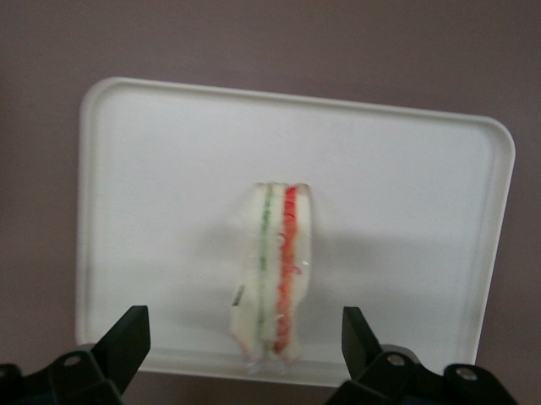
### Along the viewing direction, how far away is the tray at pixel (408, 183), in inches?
11.8 inches

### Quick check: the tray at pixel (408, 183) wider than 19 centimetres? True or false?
True

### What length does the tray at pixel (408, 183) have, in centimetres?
39.1 centimetres

